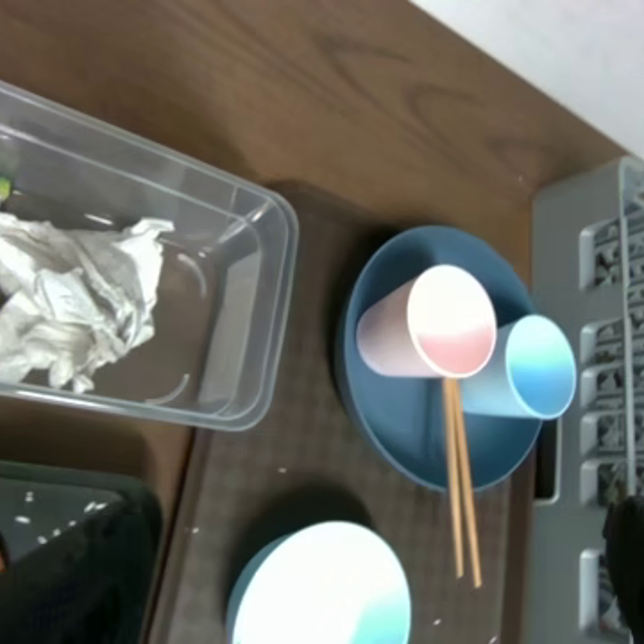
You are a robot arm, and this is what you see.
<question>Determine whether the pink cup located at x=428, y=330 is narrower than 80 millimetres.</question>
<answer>no</answer>
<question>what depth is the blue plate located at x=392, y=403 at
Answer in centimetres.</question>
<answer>The depth is 45.5 centimetres.</answer>
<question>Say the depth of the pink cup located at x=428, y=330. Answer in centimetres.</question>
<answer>The camera is 39.3 centimetres from the pink cup located at x=428, y=330.</answer>
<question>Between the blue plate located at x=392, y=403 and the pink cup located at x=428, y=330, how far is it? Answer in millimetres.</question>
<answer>Estimated: 88 millimetres.</answer>
